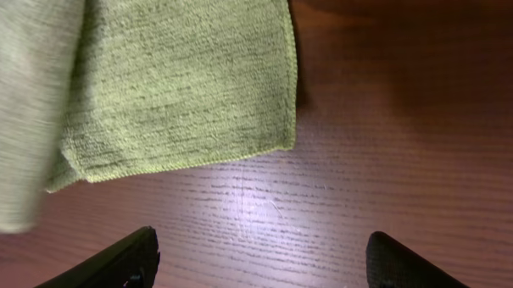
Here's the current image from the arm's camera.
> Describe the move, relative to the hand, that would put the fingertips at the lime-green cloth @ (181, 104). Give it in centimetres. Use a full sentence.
Seen from the gripper's frame, the fingertips reach the lime-green cloth @ (181, 104) by moving 4.6cm left, 3.0cm up and 8.2cm forward.
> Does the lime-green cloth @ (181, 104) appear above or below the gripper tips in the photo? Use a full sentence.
The lime-green cloth @ (181, 104) appears above the gripper tips in the photo.
